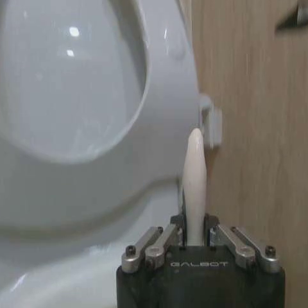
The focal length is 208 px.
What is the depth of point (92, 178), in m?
0.241
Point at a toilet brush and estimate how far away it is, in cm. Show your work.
Position in the image: (194, 183)
Edges: (181, 187), (206, 187)
Size in pixels = 206 - 181 = 25 px
Actual size ≈ 2.2 cm
Depth = focal length * actual size / size in pixels = 208 * 2.2 / 25 = 18.3 cm
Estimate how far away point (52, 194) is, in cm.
22.2
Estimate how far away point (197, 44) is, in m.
0.777
